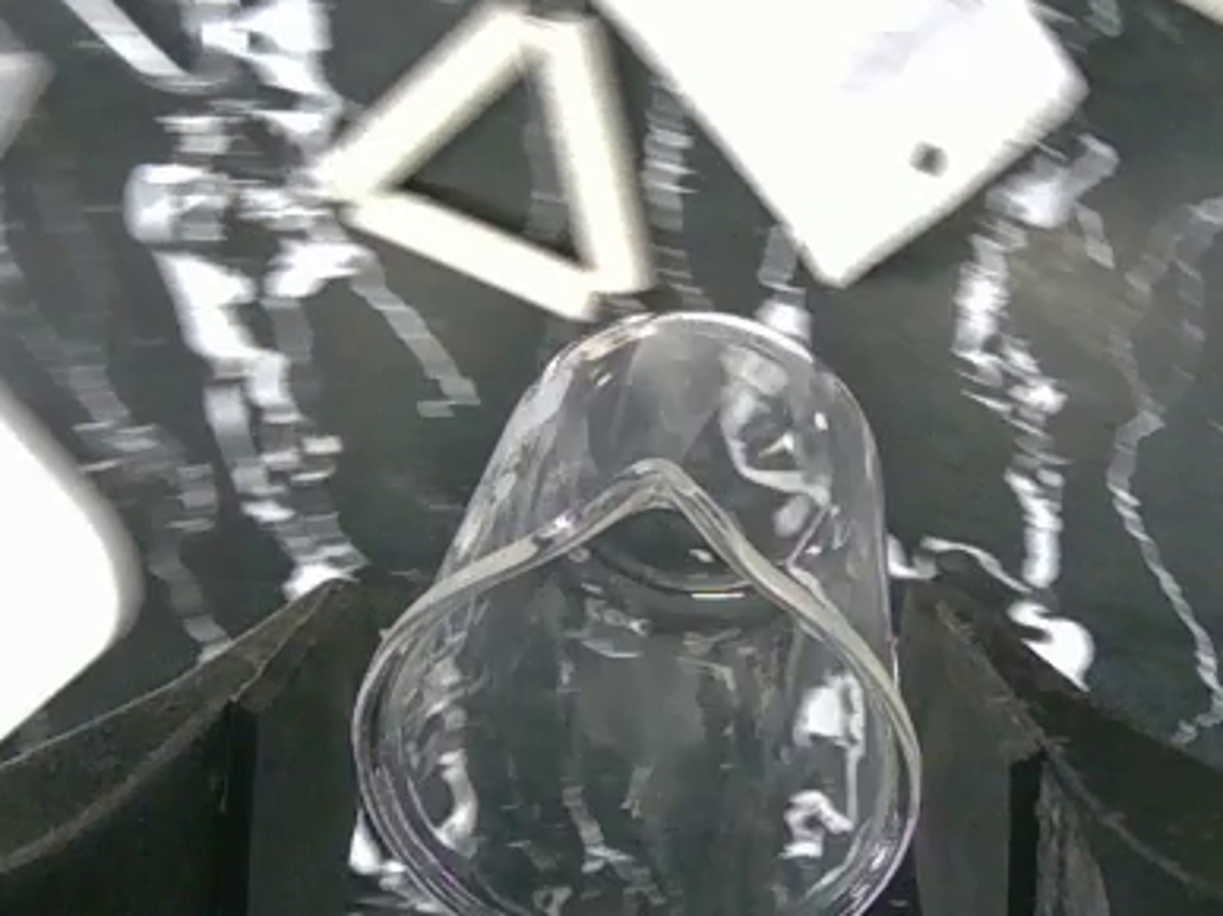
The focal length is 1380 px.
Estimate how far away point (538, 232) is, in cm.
29.1
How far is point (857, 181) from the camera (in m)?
0.26
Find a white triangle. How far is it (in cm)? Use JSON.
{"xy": [507, 48], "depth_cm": 26.8}
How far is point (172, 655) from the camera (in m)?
0.38
